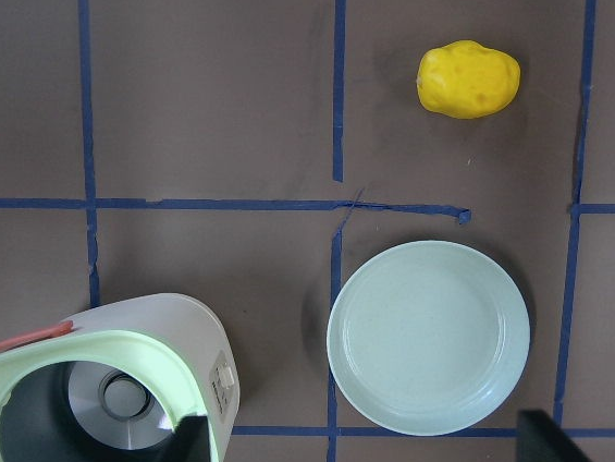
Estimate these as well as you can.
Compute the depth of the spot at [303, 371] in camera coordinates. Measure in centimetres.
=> 52.4 centimetres, roughly.
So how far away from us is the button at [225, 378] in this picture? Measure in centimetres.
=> Around 44.3 centimetres.
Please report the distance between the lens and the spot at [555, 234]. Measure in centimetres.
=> It's 49.5 centimetres away.
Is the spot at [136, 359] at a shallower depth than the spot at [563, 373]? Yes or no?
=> Yes.
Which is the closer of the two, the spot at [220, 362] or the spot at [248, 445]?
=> The spot at [220, 362] is in front.
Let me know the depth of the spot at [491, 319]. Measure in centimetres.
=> About 49.8 centimetres from the camera.
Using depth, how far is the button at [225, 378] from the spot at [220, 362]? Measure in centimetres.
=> Estimated: 1.5 centimetres.
